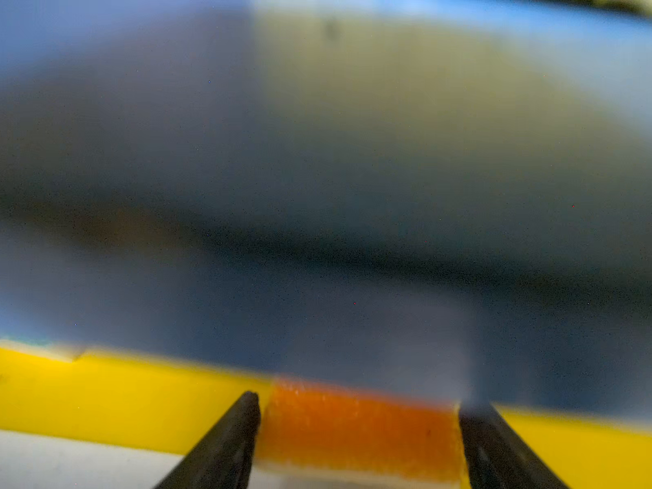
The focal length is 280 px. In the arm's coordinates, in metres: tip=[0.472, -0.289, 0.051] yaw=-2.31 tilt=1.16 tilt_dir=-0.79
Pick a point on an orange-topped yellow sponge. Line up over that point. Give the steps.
Orange-topped yellow sponge: at (330, 432)
Where the gripper would land: (354, 399)
Error right in the image ≈ -0.008 m
Error up in the image ≈ -0.009 m
Image right, in the arm's axes = (cos(yaw), sin(yaw)) = (cos(-2.31), sin(-2.31)) = (-0.674, -0.739)
Image up, in the arm's axes = (-sin(yaw), cos(yaw)) = (0.739, -0.674)
Move = error right × image right + error up × image up = -0.008 × (-0.674, -0.739) + (-0.009) × (0.739, -0.674) = (-0.001, 0.012) m
Target = tip + move = (0.472, -0.289) + (-0.001, 0.012) = (0.471, -0.277) m
Length of the move = √((-0.001)² + 0.012²) = 0.012 m
Lined up before the move (within 0.02 m)? 0.012 < 0.02, so yes
